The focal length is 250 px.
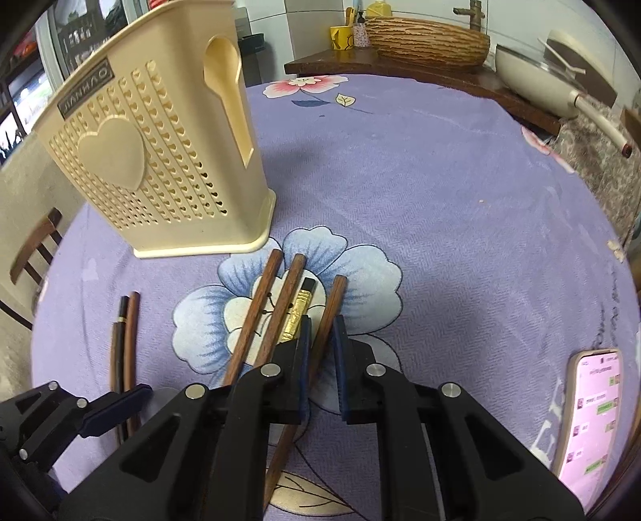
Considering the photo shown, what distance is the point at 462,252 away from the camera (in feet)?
0.462

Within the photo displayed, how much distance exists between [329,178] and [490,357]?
175 millimetres

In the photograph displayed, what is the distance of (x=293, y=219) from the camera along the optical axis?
0.175 meters

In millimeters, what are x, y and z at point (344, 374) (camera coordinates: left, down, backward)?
(-9, 40, -79)

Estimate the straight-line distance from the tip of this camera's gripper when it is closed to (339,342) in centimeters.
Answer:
3.2

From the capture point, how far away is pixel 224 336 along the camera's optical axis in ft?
0.432

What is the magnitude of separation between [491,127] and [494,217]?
0.178 metres

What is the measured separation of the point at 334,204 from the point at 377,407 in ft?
0.466

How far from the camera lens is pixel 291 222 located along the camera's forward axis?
174 millimetres

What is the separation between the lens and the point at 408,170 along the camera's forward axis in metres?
0.192

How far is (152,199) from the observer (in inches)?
4.82

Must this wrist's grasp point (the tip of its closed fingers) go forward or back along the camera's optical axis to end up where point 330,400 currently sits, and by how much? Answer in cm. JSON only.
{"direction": "back", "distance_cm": 2.3}

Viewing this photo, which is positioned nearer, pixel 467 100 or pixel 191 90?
pixel 191 90

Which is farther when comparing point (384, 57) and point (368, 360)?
point (384, 57)

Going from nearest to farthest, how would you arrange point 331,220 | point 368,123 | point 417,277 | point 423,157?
1. point 417,277
2. point 331,220
3. point 423,157
4. point 368,123

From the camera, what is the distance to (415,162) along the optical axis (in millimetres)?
198

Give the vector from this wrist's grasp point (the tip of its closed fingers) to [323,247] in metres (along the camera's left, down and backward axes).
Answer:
(-0.001, -0.044, -0.029)

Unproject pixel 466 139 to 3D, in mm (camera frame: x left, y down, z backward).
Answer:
(-163, -133, -216)

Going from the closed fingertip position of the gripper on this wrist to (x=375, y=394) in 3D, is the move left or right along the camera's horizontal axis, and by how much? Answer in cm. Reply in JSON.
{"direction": "right", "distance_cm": 1.7}

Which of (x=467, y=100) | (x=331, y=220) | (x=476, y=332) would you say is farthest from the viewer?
(x=467, y=100)

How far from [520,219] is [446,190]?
70 millimetres

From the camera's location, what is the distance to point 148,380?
116 millimetres

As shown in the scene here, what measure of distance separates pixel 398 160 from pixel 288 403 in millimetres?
207

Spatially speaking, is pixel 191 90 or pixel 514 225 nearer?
pixel 191 90

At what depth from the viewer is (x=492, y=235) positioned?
0.144 meters

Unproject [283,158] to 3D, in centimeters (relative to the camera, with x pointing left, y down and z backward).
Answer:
(3.6, -9.8, -22.5)

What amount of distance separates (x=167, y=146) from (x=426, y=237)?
6.28 inches
